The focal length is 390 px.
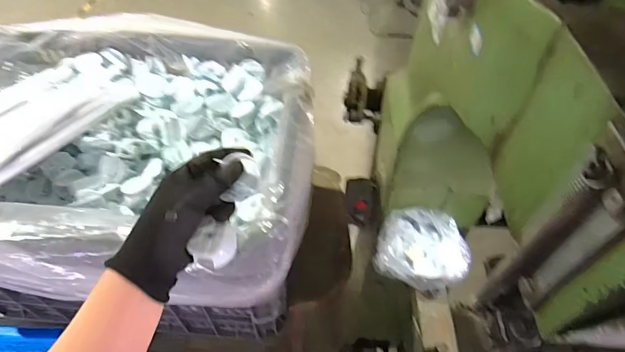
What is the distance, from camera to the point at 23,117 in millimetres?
609

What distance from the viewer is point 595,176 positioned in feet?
0.564

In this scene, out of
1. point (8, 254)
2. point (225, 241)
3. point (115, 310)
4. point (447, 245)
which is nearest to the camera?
point (115, 310)

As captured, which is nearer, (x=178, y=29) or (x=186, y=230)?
(x=186, y=230)

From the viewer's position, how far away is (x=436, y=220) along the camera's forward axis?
608 millimetres

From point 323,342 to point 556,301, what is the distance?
1241mm

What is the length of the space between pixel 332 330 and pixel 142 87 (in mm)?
988

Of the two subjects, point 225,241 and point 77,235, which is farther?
point 77,235

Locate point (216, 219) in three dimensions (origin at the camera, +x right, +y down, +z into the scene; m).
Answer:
(-0.090, 0.041, 0.370)

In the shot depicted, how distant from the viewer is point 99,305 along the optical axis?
1.045ft

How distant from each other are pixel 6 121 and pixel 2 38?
25.0cm

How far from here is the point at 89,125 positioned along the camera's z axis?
2.127 ft

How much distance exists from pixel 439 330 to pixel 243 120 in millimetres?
457

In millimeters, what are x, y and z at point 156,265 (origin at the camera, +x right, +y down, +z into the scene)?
(-131, 75, 330)

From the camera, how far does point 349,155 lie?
2.498 m

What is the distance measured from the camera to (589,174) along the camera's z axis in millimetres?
173

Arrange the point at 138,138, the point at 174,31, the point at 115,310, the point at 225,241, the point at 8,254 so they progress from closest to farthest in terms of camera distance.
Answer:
the point at 115,310 → the point at 225,241 → the point at 8,254 → the point at 138,138 → the point at 174,31

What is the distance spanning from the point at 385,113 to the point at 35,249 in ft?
1.814

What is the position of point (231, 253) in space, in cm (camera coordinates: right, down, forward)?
(-7.7, 7.4, 37.2)

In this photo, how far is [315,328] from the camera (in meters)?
1.372

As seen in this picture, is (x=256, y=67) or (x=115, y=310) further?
(x=256, y=67)

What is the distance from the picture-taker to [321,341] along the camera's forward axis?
135.0 centimetres

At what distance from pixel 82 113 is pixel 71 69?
0.163m
